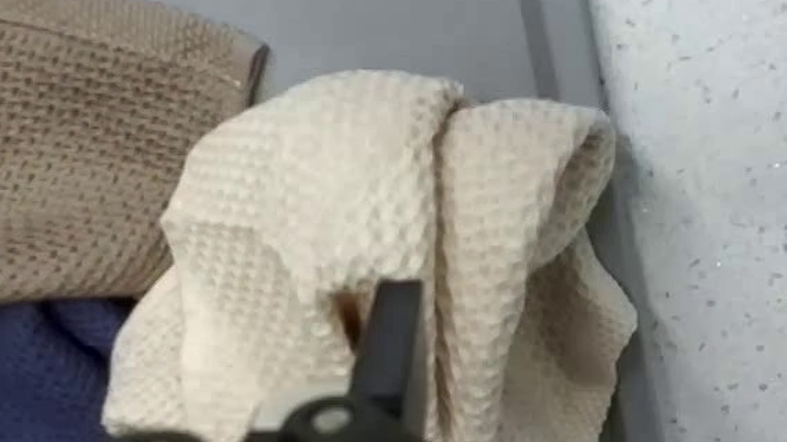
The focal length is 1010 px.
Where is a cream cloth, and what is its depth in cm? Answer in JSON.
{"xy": [366, 182], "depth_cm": 23.5}
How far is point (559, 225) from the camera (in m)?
0.250
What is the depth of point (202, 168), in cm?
27.6
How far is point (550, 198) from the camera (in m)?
0.238
